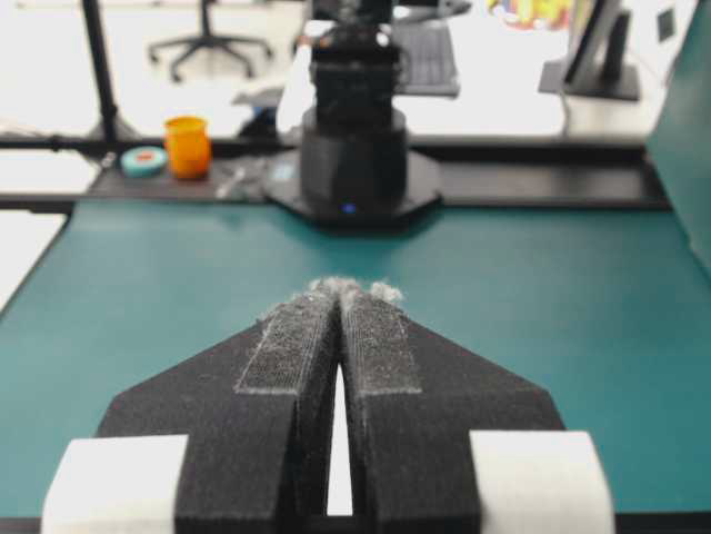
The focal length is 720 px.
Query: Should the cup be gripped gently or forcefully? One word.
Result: Gently
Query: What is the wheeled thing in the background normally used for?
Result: It is a chair base on wheels, normally used for sitting at a desk and rolling around.
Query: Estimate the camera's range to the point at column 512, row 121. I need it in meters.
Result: roughly 1.109 m
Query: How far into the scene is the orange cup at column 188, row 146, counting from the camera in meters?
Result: roughly 0.864 m
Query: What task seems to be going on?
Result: None clear; the closed gripper is over an empty work surface
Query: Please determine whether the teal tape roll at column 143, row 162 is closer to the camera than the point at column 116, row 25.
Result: yes
